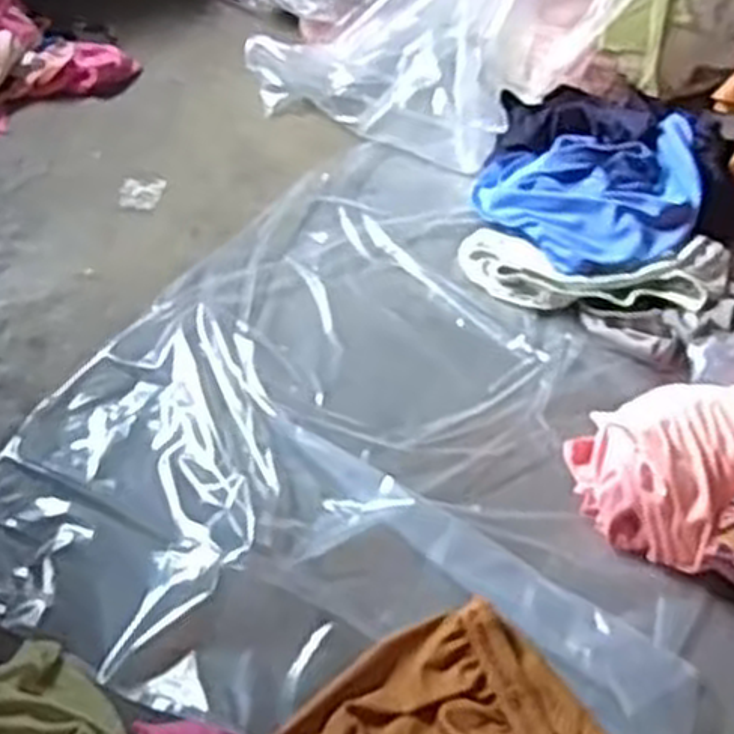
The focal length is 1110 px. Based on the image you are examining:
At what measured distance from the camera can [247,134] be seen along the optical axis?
164.6cm

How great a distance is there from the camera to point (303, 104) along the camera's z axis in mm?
1714

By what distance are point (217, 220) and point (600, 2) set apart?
26.33 inches

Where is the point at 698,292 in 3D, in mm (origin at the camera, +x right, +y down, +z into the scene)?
(394, -96, 1423)

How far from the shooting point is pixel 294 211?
154.5cm

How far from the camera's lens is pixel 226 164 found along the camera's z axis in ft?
5.28

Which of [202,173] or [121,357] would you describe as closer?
[121,357]

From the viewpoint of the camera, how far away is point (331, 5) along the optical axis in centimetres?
176.5

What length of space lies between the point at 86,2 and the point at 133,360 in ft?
3.19

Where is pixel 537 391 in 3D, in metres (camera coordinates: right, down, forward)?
(0.194, 0.024, 1.363)

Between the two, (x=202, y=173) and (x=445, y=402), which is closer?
(x=445, y=402)

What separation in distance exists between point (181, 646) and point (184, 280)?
1.676 ft

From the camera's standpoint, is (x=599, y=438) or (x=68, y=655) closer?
(x=68, y=655)

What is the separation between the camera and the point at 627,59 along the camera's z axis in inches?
67.13

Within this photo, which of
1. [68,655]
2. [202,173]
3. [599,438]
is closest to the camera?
[68,655]

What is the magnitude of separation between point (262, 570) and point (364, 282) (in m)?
0.45

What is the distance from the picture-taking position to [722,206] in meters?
1.57

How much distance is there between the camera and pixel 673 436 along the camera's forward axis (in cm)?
119.4

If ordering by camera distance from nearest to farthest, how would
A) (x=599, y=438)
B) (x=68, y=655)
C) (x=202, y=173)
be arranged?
(x=68, y=655)
(x=599, y=438)
(x=202, y=173)

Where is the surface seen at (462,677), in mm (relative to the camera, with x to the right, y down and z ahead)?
(83, 286, 1112)

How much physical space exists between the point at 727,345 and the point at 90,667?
791 millimetres

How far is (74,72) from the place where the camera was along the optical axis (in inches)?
67.30

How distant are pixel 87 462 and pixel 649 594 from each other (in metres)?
0.61
